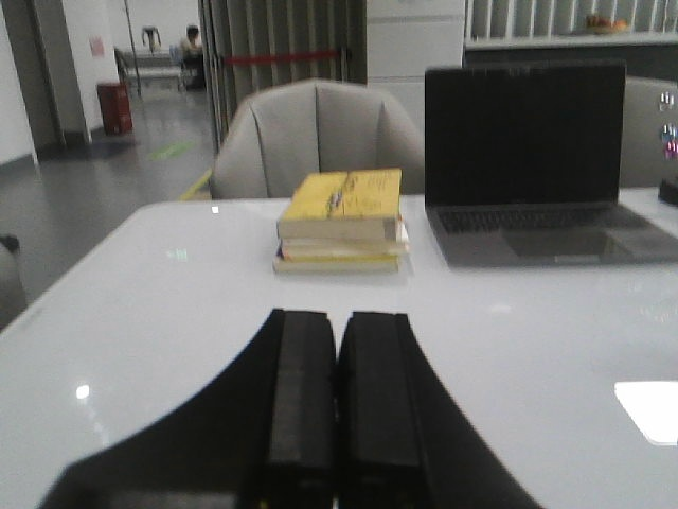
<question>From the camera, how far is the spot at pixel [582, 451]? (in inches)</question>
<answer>It's 14.0 in away.</answer>
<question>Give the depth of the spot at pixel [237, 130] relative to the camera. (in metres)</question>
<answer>1.119 m, roughly.</answer>
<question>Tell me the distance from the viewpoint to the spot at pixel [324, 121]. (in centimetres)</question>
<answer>That's 117.1 cm.</answer>
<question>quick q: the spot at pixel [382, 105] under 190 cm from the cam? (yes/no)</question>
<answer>yes</answer>
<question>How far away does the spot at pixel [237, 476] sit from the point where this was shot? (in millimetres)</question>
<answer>Looks like 63 mm.</answer>
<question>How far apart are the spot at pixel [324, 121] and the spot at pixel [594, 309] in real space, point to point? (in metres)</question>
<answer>I'd say 0.773 m.</answer>
